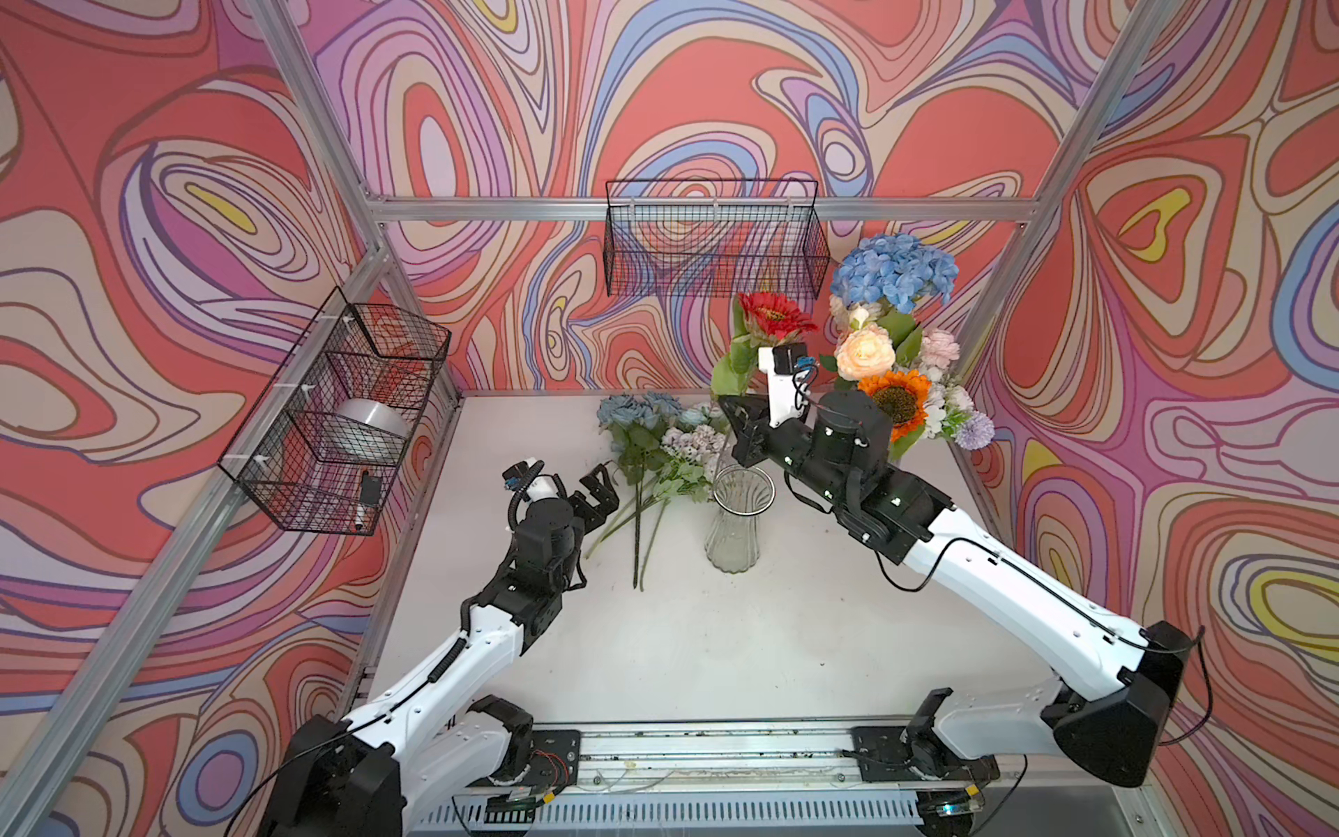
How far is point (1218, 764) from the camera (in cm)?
63.5
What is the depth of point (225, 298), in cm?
64.4
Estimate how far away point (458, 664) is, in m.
0.499
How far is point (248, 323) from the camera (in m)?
0.675
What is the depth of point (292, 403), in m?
0.692
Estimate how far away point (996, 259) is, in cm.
103.2
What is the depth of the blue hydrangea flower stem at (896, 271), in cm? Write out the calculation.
Edge pixels: (840, 261), (953, 281)
True span ≈ 17.0 cm
Span in the image = √((953 − 840)² + (281 − 261)²) = 115 px
Focal length ≈ 510 px
Depth = focal length × true span / span in the image = 510 × 17.0 / 115 = 75.4 cm
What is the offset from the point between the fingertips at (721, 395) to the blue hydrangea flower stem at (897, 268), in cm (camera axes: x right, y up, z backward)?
26.7, 19.5, -8.3
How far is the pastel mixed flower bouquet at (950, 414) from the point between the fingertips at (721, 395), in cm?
38.5
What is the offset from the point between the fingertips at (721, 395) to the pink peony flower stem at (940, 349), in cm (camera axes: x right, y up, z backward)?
38.5, 9.5, -18.7
